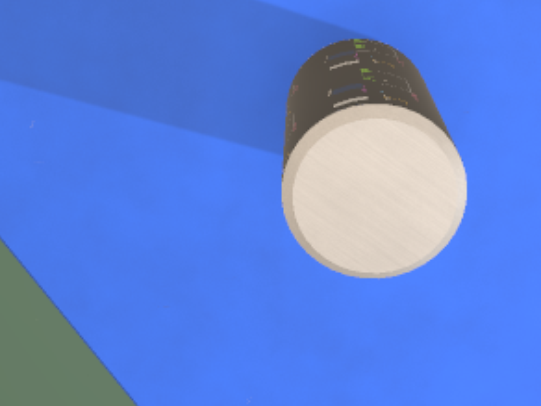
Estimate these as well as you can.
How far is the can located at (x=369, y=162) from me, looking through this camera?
About 351 millimeters.

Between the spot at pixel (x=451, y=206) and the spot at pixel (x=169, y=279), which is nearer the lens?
The spot at pixel (x=451, y=206).

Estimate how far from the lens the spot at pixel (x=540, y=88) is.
About 463 millimeters.

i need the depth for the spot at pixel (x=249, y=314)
About 509 millimeters.

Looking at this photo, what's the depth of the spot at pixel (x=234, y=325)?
About 512 millimeters.

